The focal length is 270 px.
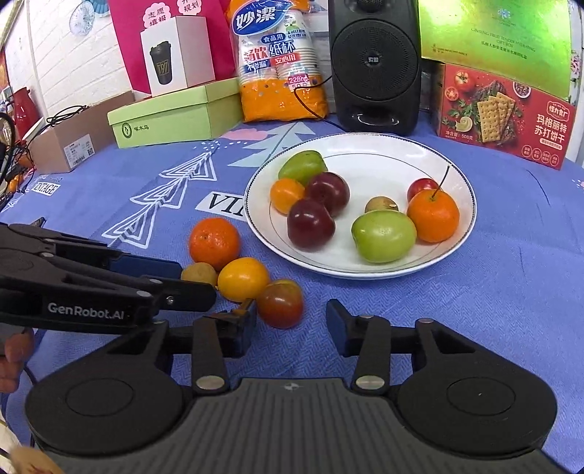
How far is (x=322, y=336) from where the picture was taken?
0.15 meters

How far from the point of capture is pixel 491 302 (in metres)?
0.14

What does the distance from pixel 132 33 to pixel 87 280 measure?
614 mm

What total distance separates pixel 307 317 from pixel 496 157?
319mm

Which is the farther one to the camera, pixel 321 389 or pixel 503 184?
pixel 503 184

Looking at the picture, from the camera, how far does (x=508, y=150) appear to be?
0.28 metres

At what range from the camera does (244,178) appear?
0.979 ft

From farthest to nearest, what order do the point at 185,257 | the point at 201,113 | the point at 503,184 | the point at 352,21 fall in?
1. the point at 201,113
2. the point at 352,21
3. the point at 503,184
4. the point at 185,257

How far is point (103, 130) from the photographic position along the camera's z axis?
0.51 m

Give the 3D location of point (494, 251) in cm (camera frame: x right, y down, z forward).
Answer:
(16.4, 1.2, 17.7)

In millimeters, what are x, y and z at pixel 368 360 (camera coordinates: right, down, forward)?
(21, 33, 66)

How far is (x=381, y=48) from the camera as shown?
27.0 centimetres

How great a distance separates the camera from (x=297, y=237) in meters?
0.19

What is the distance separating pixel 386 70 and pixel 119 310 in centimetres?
36.6

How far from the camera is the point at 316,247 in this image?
195 mm

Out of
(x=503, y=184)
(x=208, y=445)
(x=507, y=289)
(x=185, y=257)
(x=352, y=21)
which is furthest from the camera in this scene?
(x=352, y=21)

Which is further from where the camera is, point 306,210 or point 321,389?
point 306,210

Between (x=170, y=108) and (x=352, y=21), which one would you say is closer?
(x=352, y=21)

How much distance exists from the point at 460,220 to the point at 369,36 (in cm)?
25.7

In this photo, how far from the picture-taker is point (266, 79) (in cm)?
37.5

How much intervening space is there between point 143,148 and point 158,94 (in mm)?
108

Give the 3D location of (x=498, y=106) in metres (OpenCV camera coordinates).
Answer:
(0.274, -0.173, 0.252)

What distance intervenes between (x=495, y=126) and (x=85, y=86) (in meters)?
1.04
